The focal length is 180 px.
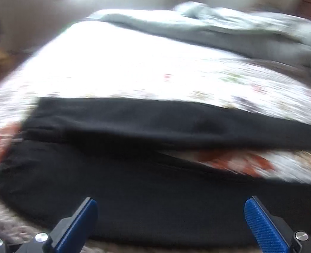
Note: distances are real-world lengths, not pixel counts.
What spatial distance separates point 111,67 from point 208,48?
21.69 inches

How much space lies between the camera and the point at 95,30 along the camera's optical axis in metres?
1.25

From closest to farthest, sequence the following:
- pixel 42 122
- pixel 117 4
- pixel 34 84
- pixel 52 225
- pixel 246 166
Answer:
pixel 52 225 < pixel 246 166 < pixel 42 122 < pixel 34 84 < pixel 117 4

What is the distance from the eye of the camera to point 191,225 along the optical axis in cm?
26.9

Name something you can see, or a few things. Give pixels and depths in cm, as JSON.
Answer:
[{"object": "quilted bed", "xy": [141, 74], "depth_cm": 67.9}, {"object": "pants", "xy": [171, 199], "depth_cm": 30.7}, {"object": "rumpled grey duvet", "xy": [250, 29], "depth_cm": 74.3}]

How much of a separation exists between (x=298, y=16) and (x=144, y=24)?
4.668 feet

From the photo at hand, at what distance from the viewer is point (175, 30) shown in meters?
1.02

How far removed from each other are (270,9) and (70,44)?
1976 millimetres

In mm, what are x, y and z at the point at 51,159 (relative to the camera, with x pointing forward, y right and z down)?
(355, -234, 67)

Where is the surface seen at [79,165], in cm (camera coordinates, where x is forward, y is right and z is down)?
(35.5, -16.3, 7.9)

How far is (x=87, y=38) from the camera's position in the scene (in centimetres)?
116.2

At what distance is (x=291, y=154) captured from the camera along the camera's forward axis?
14.31 inches

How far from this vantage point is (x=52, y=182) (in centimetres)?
32.0

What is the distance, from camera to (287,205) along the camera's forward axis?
272mm

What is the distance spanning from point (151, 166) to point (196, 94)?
310 mm

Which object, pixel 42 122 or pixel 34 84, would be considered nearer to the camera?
pixel 42 122

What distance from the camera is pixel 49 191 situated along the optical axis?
1.009 ft

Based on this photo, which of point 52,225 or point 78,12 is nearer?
point 52,225
